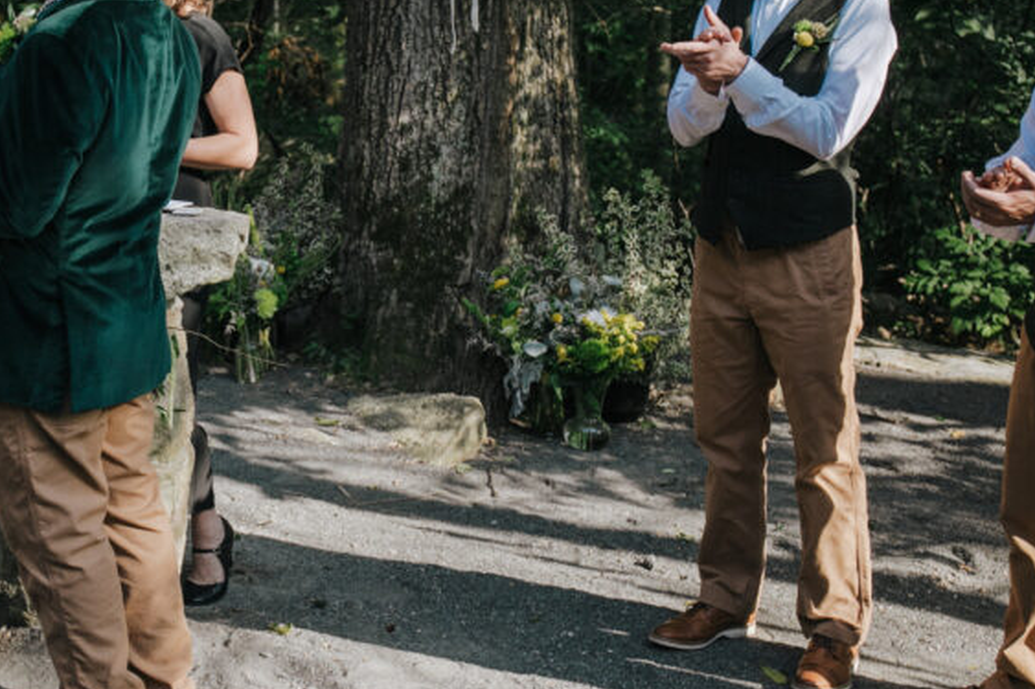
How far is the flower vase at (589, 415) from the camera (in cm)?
646.1
